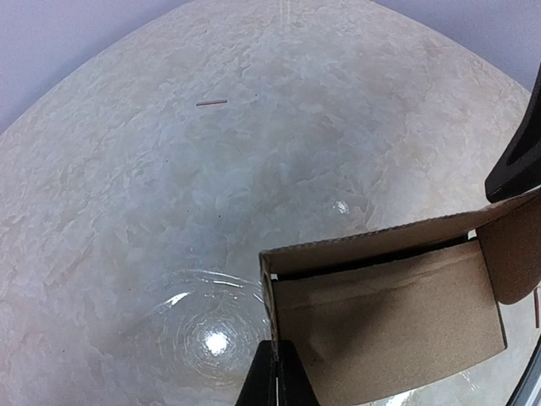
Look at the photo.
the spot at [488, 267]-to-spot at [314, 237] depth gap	127 mm.
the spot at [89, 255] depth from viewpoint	243 mm.
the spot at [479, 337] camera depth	103 mm.
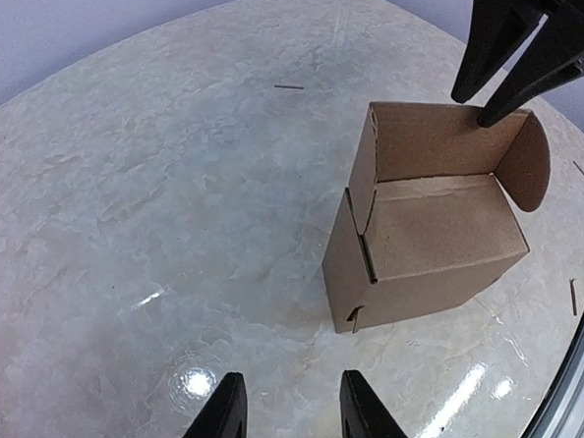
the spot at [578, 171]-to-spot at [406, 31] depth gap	145 mm.
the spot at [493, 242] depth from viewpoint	179 mm.
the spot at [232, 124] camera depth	362 mm.
